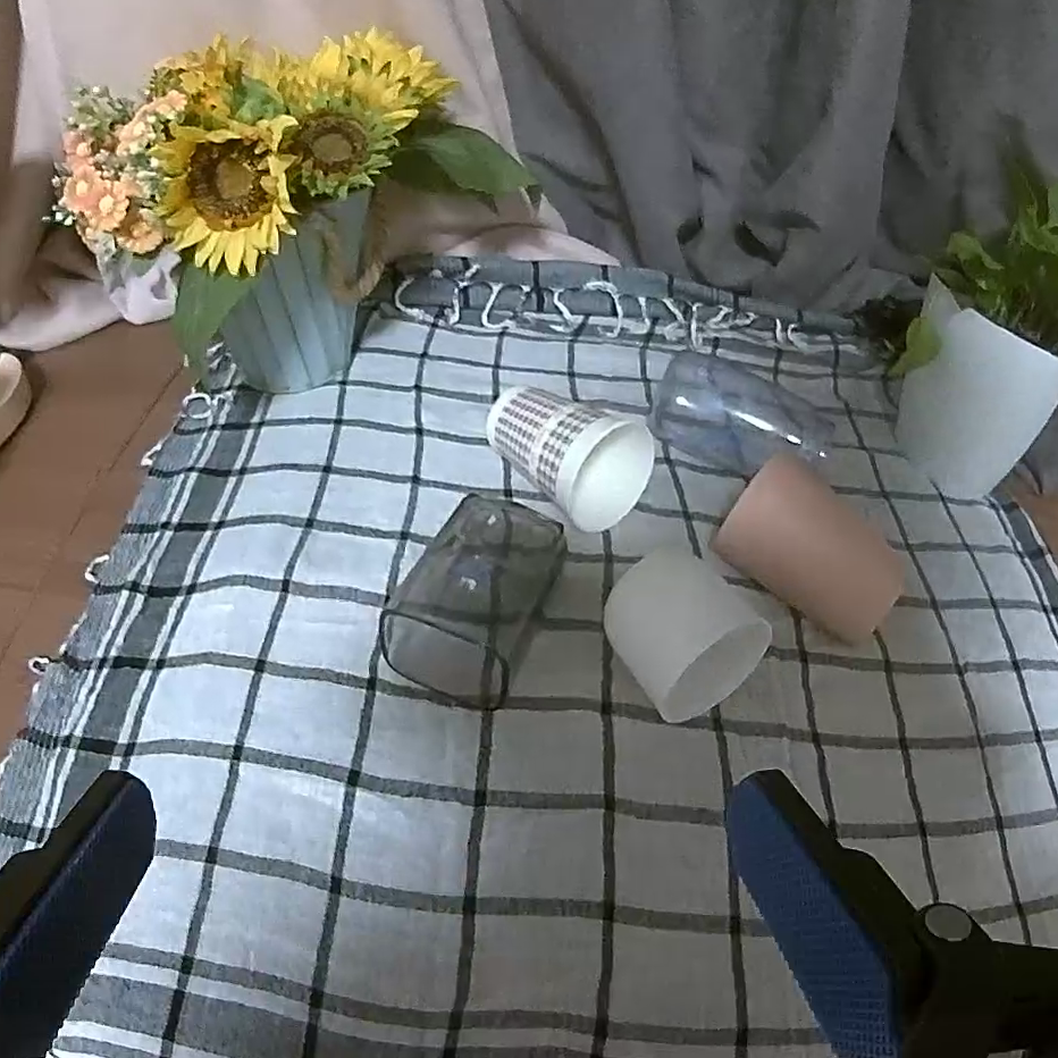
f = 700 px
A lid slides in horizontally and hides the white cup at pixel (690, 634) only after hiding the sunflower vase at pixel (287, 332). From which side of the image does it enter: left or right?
Left
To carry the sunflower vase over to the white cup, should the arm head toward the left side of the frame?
No
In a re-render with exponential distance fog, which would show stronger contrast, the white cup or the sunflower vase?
The white cup
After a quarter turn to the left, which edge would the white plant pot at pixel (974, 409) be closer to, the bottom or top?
Top
